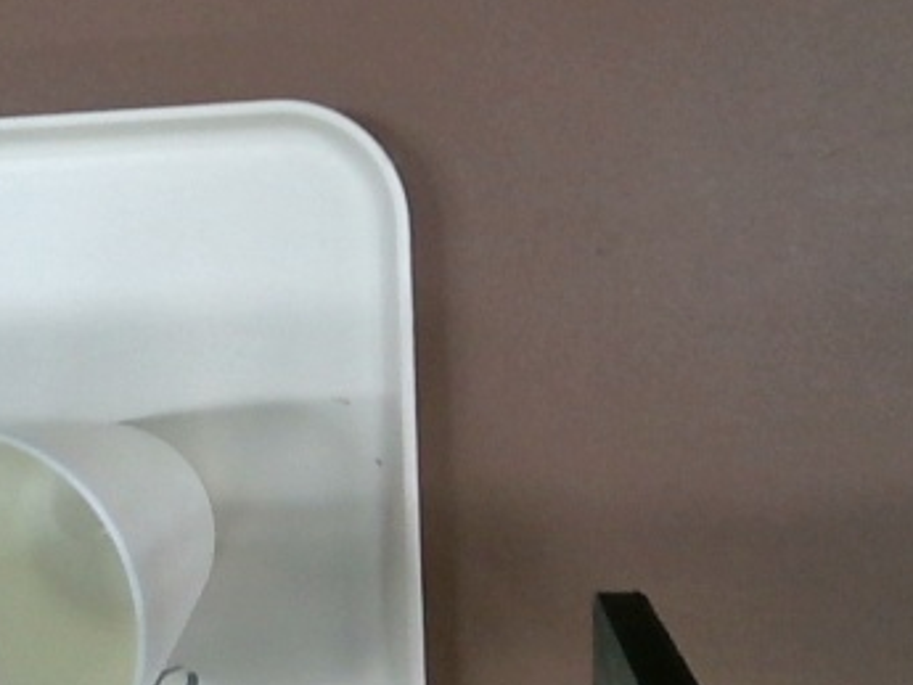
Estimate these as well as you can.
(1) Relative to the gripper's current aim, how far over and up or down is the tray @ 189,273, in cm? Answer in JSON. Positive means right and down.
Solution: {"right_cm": -3.3, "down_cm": -3.7}
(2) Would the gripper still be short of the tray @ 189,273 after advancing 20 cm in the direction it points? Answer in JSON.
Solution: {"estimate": false}
